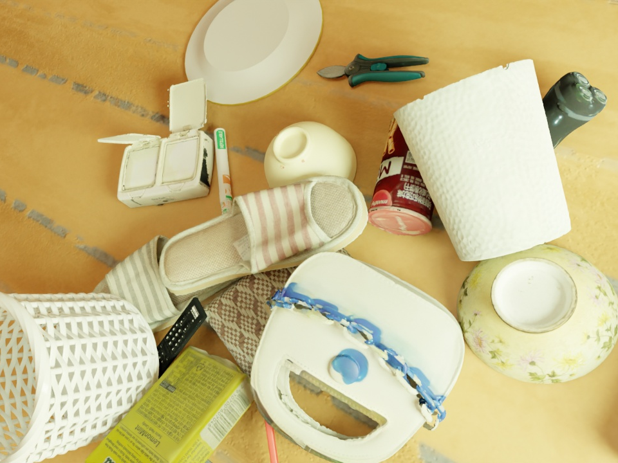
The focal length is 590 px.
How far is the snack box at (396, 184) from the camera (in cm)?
66.0
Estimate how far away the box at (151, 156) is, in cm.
83.7
